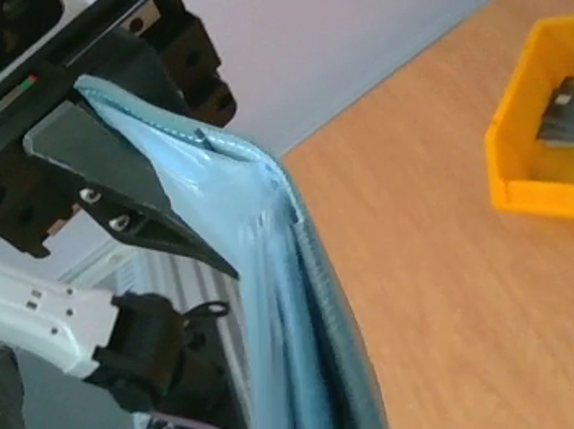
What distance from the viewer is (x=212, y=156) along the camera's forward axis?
0.133m

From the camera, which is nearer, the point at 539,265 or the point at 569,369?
the point at 569,369

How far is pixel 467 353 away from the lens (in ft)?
1.724

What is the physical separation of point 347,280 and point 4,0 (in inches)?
19.96

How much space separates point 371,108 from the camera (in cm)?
75.3

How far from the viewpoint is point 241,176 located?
0.127m

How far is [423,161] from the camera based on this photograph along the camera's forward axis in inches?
26.06

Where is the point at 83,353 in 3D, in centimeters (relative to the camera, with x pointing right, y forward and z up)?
(-16.1, 52.0, -10.9)

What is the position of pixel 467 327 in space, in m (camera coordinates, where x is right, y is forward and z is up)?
(0.150, 0.537, -0.093)

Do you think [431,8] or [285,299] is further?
[431,8]

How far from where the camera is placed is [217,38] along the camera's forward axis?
2.442 feet

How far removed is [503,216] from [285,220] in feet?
1.636

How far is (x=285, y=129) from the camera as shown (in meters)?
0.854

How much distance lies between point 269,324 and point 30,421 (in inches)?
30.05

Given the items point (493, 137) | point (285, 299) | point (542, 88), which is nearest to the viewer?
point (285, 299)

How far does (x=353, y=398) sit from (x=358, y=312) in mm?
504

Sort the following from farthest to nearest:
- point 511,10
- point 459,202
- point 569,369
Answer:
point 511,10, point 459,202, point 569,369

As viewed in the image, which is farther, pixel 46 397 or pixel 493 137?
pixel 46 397

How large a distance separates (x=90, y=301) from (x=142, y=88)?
14.78 inches

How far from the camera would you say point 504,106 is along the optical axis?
21.21 inches

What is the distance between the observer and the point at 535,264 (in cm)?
53.2

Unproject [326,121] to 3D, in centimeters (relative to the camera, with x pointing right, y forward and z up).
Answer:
(5.1, 83.1, 12.3)

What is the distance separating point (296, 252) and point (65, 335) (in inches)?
17.72
